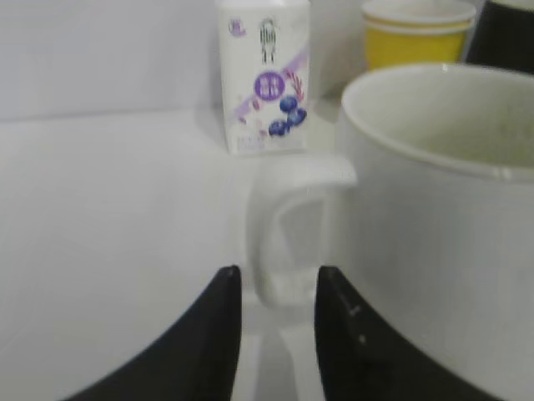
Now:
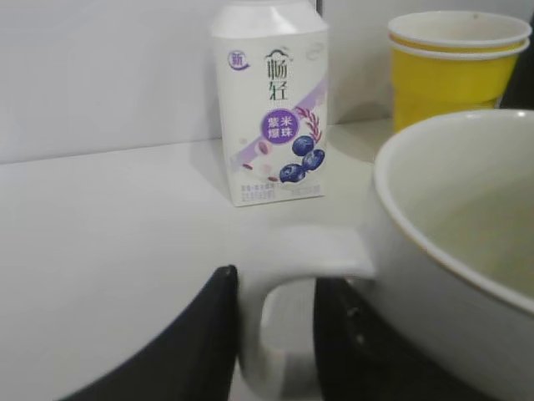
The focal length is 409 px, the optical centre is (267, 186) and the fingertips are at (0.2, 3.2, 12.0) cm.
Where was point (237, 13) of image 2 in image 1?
out of view
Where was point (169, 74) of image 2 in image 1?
[179, 47]
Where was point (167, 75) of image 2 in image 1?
[177, 48]
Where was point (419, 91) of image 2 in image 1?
[385, 61]
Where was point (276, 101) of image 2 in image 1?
[267, 64]
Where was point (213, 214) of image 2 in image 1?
[213, 160]
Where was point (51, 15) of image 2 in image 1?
out of view
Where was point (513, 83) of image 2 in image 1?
[462, 57]
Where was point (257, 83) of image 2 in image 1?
[251, 48]
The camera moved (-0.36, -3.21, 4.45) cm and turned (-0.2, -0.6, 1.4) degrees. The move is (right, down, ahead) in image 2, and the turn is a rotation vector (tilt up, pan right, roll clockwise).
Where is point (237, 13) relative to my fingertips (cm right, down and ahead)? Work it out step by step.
In image 1: out of view, so can't triangulate
Depth: about 18.9 cm
Right of the camera = (x - centre x) * depth / focal length = (237 - 267) * 18.9 / 409 = -1.4 cm
Down from the camera = (y - centre y) * depth / focal length = (13 - 186) * 18.9 / 409 = -8.0 cm
From the fingertips = (right, down, depth) - fingertips = (-1.4, -8.0, 18.9) - (0.2, 3.2, 12.0) = (-1.6, -11.2, 6.9) cm
Between the fingers? no
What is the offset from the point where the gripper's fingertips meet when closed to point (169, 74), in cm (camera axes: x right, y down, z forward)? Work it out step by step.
In image 1: (179, 47)
Lens distortion: small
With the camera's turn undone = (179, 47) rotated by (0.2, 0.6, -1.4) degrees = (180, 48)
Shift in y = 48 - 74 = -26 px
Pixels from centre = 48 - 186 = -138 px
Depth = (focal length * move down - pixels from centre * move ahead) / shift = (409 * (-3.21) - (-138) * 4.45) / (-26) = (-1312.89 - (-614.1)) / (-26) = -698.79 / (-26) = 26.9 cm
Right of the camera = (x - centre x) * depth / focal length = (169 - 267) * 26.9 / 409 = -6.4 cm
Down from the camera = (y - centre y) * depth / focal length = (74 - 186) * 26.9 / 409 = -7.4 cm
From the fingertips = (right, down, depth) - fingertips = (-6.4, -7.4, 26.9) - (0.2, 3.2, 12.0) = (-6.6, -10.6, 14.9) cm
Between the fingers? no
